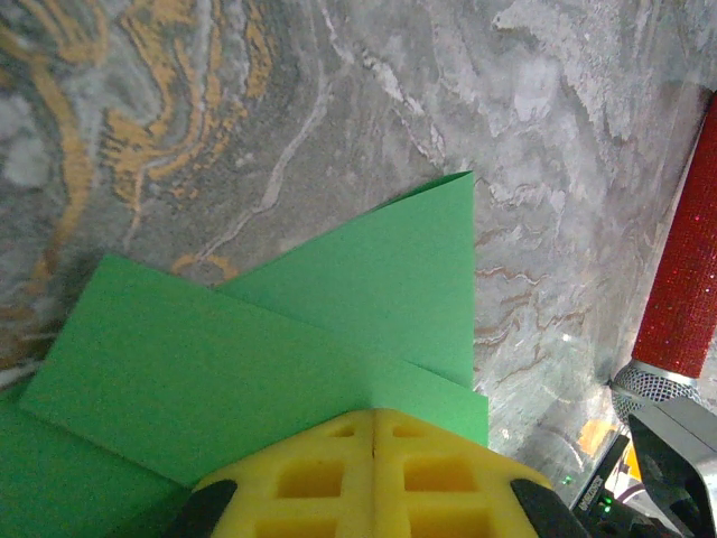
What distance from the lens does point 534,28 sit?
0.101m

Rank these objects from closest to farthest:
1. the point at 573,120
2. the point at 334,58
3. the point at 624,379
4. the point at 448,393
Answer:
the point at 334,58 < the point at 448,393 < the point at 573,120 < the point at 624,379

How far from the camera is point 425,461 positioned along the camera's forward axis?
6.9 centimetres

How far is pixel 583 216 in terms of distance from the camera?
0.532 feet

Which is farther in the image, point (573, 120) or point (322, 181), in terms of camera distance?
point (573, 120)

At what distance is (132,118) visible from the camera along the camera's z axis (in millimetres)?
46

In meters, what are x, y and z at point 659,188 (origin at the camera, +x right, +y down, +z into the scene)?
(0.168, -0.046, 0.248)

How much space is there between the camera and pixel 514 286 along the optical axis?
13.3cm

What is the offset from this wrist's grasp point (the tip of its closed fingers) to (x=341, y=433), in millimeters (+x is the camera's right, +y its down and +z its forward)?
(-5, -9, -23)

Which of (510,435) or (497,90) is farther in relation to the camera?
(510,435)

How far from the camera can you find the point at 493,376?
141mm

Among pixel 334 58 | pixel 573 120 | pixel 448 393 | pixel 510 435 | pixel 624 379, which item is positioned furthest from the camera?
pixel 624 379

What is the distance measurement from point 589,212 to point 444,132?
10.7 cm

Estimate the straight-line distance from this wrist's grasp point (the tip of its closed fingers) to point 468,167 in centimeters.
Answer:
6.1

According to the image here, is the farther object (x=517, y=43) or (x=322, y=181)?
(x=517, y=43)

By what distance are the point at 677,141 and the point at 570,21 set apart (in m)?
0.185

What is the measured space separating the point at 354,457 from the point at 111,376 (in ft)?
0.114

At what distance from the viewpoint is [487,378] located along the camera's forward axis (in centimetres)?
13.8

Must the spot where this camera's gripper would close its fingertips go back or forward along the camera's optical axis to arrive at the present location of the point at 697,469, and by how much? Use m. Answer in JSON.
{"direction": "forward", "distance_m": 0.054}

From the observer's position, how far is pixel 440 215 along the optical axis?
0.090 meters

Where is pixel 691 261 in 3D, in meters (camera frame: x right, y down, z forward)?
(0.206, -0.005, 0.272)

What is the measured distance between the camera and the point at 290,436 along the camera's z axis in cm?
6.8

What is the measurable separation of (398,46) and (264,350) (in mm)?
52

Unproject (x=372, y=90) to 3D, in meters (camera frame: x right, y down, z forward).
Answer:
(0.001, -0.029, 0.070)

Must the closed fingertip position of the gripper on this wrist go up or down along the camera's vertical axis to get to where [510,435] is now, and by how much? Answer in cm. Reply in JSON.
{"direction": "down", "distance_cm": 3.0}

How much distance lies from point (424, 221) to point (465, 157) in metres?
0.019

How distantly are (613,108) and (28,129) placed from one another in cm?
17.1
